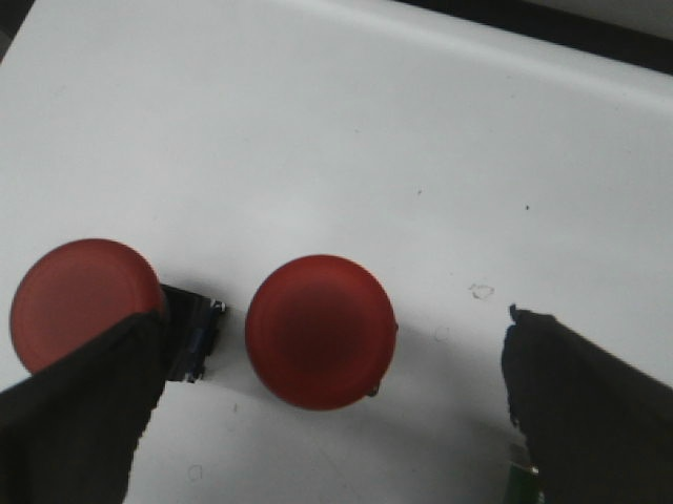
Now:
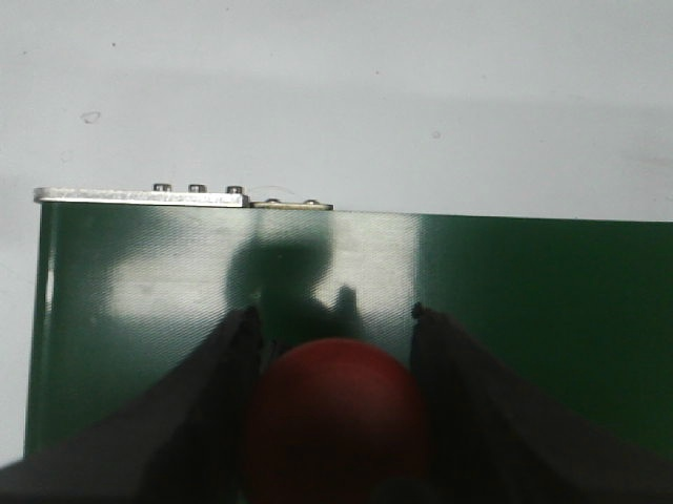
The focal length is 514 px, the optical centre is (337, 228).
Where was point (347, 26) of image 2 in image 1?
out of view
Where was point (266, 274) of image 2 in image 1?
out of view
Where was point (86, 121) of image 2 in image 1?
[476, 295]
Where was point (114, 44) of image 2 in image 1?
[524, 204]
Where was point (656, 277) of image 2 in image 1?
out of view
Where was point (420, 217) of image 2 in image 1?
out of view
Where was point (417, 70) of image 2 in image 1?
out of view
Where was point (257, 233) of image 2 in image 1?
out of view
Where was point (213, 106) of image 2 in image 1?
[643, 316]
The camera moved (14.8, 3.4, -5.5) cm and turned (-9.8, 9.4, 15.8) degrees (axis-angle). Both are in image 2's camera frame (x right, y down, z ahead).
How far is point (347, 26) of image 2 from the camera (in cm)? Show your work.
In image 1: out of view, so can't triangulate
Depth by eye ≈ 28.3 cm
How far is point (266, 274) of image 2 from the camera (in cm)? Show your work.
In image 1: out of view, so can't triangulate
Depth by eye ≈ 19.9 cm
